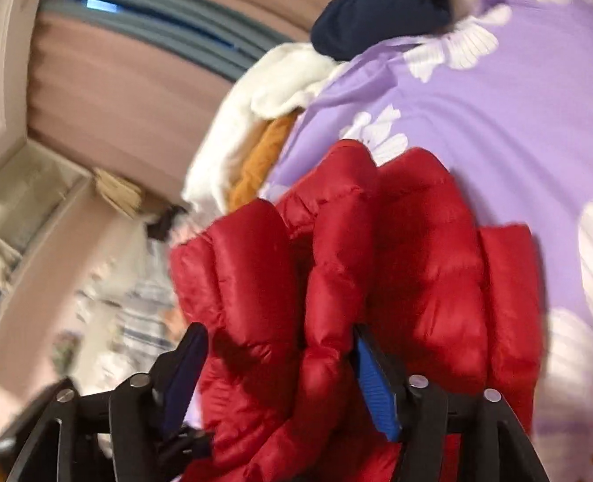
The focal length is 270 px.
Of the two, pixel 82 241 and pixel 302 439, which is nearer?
pixel 302 439

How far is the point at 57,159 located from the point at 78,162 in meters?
0.171

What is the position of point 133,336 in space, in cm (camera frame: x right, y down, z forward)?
(-65.9, 38.5, 92.0)

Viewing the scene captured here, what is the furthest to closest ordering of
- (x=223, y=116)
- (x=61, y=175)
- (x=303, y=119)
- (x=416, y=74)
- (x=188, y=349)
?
(x=61, y=175), (x=223, y=116), (x=303, y=119), (x=416, y=74), (x=188, y=349)

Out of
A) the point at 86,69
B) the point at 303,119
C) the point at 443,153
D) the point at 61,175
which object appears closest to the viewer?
the point at 443,153

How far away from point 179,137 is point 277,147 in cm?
106.1

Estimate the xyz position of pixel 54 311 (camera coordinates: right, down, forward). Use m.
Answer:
(-1.356, 0.382, 1.041)

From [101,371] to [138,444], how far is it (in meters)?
1.171

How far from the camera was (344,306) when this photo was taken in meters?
0.111

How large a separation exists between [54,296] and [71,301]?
120 millimetres

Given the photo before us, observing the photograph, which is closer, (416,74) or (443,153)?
(443,153)

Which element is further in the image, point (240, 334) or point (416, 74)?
point (416, 74)

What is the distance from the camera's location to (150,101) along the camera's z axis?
46.16 inches

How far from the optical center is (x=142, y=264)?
134.9 cm

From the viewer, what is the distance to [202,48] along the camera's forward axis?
993 mm

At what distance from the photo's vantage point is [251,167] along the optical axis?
0.613 metres

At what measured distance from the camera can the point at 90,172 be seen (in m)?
1.409

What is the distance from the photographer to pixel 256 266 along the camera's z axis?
11.9cm

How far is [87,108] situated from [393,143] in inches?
68.16

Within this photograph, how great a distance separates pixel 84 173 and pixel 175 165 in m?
0.686

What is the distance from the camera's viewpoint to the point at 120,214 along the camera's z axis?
158.5cm

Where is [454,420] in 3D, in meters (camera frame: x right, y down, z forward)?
(0.050, 0.054, 0.060)

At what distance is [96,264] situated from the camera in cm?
134.3
